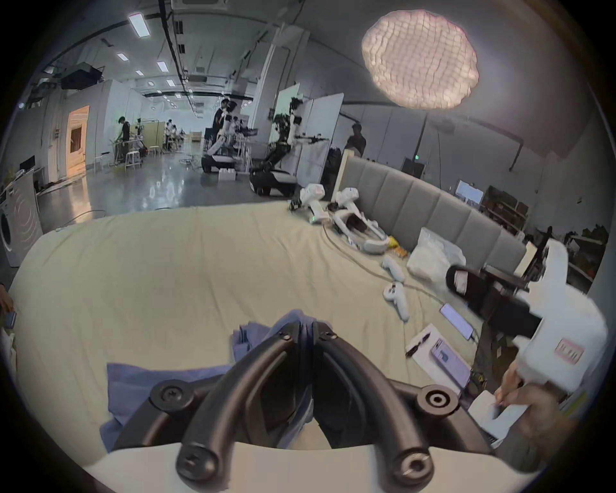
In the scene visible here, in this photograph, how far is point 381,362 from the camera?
0.324 metres

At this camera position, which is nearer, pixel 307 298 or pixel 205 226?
pixel 307 298

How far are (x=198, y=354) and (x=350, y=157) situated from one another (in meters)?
1.212

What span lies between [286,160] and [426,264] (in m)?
3.807

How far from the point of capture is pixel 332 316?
16.42 inches

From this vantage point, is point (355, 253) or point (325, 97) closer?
point (355, 253)

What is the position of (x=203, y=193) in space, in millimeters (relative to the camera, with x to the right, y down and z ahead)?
(-1508, -773, 2272)

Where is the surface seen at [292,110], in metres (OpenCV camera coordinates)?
(-0.230, -1.943, 2.120)

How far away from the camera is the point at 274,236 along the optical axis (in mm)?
678

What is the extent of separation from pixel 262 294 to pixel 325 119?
295.1 centimetres

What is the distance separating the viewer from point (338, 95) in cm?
209.6

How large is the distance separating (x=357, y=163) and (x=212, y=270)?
0.989 metres

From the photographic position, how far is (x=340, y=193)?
1.023 metres

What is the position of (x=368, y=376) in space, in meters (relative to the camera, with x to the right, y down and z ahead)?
(0.023, 0.051, 0.057)

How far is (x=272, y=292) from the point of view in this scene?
441 millimetres

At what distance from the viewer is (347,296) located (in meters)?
0.494

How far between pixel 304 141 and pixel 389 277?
92.95 inches

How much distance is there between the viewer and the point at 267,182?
2399mm

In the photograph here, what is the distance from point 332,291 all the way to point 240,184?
2944mm

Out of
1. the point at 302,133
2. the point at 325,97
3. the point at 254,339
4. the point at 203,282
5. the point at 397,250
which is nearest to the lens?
the point at 254,339

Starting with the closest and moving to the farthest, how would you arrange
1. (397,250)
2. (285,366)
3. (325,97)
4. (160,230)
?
(285,366) → (160,230) → (397,250) → (325,97)

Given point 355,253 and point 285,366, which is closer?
point 285,366

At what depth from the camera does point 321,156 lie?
103.97 inches
